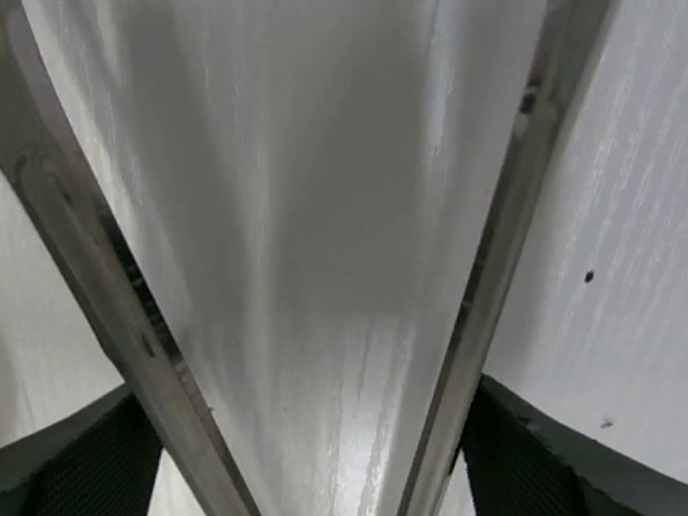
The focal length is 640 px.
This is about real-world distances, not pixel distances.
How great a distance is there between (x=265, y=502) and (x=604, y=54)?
13.3 centimetres

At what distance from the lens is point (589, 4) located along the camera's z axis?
0.359 feet

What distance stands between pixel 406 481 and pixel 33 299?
102 mm

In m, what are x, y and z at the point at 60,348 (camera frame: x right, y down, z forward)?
(-0.064, 0.020, 0.141)

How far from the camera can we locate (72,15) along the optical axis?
0.108 meters

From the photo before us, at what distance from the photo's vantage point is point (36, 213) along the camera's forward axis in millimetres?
125

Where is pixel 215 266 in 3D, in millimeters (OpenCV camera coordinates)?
(-27, 2, 132)

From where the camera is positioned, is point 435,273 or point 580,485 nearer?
point 580,485

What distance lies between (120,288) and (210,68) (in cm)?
5.1

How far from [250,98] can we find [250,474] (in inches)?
3.84

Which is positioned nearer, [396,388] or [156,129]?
[156,129]

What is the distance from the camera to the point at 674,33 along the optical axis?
11.2 cm

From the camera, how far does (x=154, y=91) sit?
0.114 meters

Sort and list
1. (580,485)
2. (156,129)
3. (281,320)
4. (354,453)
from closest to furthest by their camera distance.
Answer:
1. (580,485)
2. (156,129)
3. (281,320)
4. (354,453)

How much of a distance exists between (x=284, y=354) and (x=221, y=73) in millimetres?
63

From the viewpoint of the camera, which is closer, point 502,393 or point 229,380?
point 502,393

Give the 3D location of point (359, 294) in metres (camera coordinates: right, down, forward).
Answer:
(0.003, 0.008, 0.136)

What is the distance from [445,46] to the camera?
11.2cm

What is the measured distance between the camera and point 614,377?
0.150 metres

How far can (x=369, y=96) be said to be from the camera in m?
0.116

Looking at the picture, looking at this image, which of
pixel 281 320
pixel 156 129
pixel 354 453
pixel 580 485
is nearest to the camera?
pixel 580 485

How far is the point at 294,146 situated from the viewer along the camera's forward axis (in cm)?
12.0

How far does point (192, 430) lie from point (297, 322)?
1.65 inches
